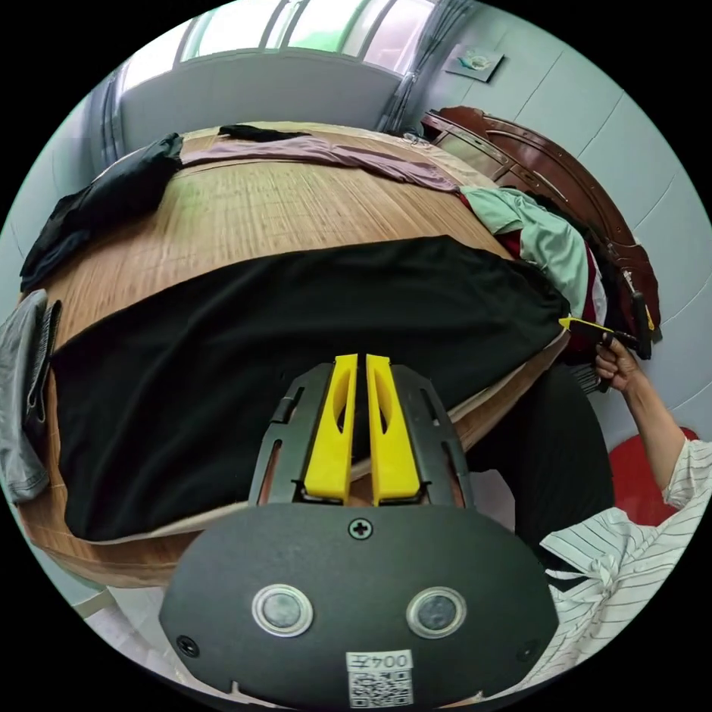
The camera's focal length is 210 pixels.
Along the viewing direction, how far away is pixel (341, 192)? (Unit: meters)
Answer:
Roughly 0.456 m
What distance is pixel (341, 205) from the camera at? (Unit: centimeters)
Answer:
Roughly 42.2 cm
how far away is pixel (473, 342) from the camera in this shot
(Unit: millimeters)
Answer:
Roughly 314 mm
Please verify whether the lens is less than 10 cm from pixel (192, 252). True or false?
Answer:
False
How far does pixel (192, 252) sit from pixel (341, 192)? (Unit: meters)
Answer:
Roughly 0.389 m
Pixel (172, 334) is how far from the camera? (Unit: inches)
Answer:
Roughly 7.9 in
